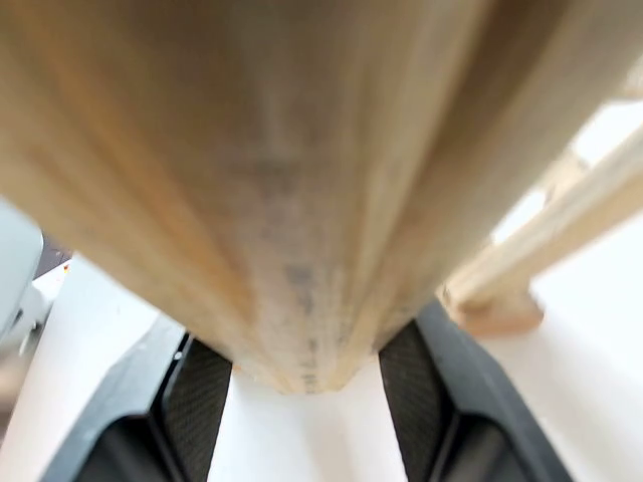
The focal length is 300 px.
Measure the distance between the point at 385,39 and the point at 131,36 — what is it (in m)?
0.022

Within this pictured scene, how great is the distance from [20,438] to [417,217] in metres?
0.268

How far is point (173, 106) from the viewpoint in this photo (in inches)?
1.18

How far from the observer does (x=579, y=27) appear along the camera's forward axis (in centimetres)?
2.8

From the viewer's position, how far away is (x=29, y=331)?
0.228 metres

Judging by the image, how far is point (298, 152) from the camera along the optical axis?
33 mm

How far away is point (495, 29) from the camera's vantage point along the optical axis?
27 mm

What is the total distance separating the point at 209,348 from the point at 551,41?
0.252ft

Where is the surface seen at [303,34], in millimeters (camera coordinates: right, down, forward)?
(-1, -19, 26)

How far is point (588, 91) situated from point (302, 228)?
1.38 inches

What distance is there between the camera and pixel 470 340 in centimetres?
6.4

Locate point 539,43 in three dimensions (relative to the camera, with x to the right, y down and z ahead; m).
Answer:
(0.021, -0.020, 0.028)

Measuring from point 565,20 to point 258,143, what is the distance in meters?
0.031

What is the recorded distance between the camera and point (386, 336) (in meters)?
0.075

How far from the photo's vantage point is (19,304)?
21.7 centimetres

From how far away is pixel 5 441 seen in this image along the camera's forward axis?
0.181m

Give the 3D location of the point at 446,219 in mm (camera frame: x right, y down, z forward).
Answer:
(19, -6, 43)
